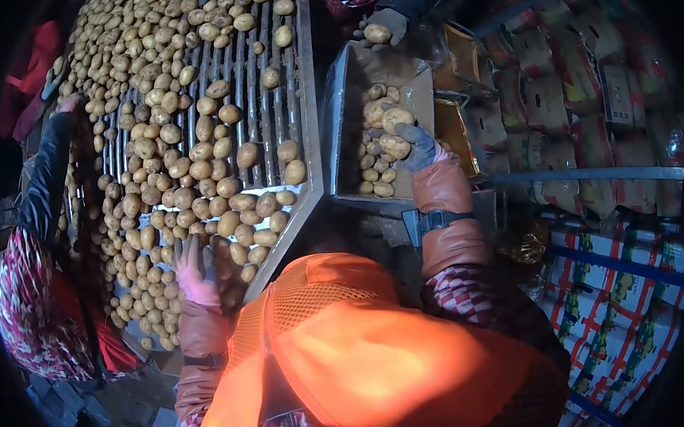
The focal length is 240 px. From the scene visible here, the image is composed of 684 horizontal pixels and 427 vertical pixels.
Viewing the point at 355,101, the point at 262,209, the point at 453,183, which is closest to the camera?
the point at 453,183

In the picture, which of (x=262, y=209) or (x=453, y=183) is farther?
(x=262, y=209)

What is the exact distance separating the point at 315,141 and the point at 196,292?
1.254 feet

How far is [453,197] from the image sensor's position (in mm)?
357

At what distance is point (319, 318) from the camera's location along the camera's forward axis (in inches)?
9.02

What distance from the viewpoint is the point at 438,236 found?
363mm

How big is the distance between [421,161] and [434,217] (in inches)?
3.84

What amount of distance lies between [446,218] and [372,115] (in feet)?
0.737

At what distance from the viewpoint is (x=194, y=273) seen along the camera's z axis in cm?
36.8

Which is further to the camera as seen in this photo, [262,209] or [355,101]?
[355,101]

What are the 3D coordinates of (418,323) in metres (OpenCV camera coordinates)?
(0.063, 0.091, 0.173)

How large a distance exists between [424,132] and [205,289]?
1.586 feet

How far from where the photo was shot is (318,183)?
480 millimetres

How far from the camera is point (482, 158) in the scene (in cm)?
129.2

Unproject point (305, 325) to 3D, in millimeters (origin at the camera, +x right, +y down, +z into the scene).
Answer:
(-38, 118, 227)

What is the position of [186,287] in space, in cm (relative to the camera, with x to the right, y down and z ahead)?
(-29.7, 14.3, 36.5)

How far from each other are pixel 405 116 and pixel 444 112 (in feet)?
2.592

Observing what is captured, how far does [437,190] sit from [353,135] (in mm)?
371

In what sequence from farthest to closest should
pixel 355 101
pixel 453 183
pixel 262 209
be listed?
1. pixel 355 101
2. pixel 262 209
3. pixel 453 183

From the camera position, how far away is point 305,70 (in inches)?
17.39

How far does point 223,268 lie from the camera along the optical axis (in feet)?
1.572

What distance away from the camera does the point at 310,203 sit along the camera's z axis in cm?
48.4
